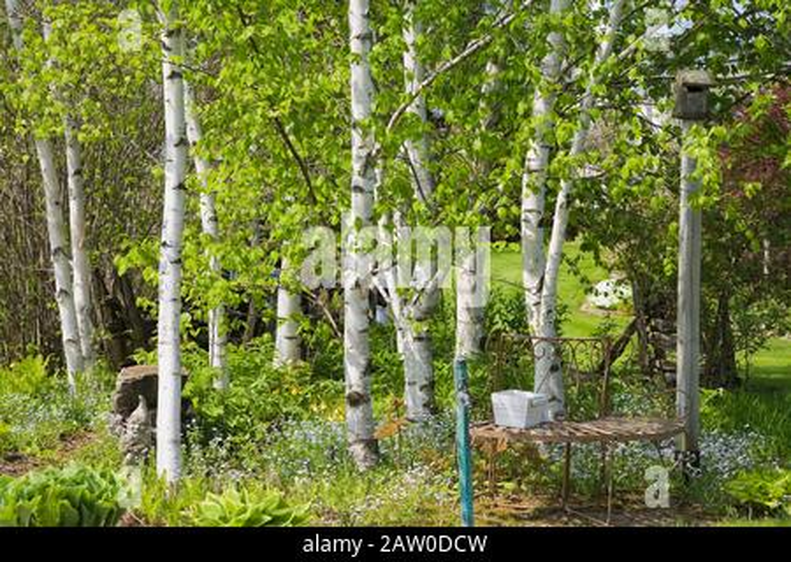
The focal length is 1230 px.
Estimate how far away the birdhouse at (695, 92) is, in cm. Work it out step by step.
Opposite edges: (693, 69), (693, 121)
Physical size: about 36.7 cm
Size in pixels = 121 - 69 = 52 px
Depth = focal length * physical size / size in pixels = 1230 * 36.7 / 52 = 868.1 cm
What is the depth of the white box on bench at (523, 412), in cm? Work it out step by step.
Opposite edges: (492, 409), (548, 409)
Physical size: about 36.4 cm
Size in pixels = 548 - 492 = 56 px
Depth = focal length * physical size / size in pixels = 1230 * 36.4 / 56 = 799.5 cm
